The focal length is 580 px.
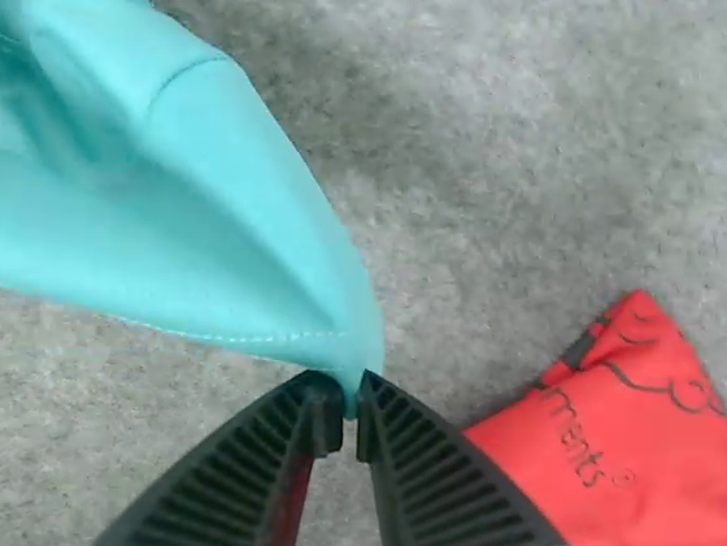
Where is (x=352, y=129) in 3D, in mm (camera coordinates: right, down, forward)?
(-5, -65, 267)

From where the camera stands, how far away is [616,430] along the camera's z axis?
0.285 meters

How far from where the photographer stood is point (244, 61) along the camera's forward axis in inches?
10.09

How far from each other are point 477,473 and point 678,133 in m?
0.266

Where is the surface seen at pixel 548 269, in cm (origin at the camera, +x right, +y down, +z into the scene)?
(9.4, -0.2, 29.2)

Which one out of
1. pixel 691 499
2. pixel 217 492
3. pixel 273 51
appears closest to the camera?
pixel 217 492

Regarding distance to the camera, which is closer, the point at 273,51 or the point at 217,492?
the point at 217,492

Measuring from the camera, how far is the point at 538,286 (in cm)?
29.3

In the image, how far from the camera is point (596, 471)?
292 mm

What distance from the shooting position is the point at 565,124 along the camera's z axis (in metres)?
0.284

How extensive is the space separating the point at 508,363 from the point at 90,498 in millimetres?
206

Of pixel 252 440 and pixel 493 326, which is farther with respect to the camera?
pixel 493 326

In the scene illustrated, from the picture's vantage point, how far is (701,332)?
31.3 cm

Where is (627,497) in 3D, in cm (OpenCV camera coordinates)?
(13.5, 11.4, 29.2)

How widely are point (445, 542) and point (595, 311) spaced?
0.798ft

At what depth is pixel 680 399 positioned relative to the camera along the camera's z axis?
0.286m

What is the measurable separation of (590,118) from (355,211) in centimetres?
12.5

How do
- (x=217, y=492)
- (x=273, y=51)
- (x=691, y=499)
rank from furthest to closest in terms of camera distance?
(x=691, y=499)
(x=273, y=51)
(x=217, y=492)

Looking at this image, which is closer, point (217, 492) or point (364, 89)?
point (217, 492)

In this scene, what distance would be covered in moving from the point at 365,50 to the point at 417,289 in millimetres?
111

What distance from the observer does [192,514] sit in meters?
0.087

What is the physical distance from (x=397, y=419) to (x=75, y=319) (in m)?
0.195

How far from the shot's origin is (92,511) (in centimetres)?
26.8
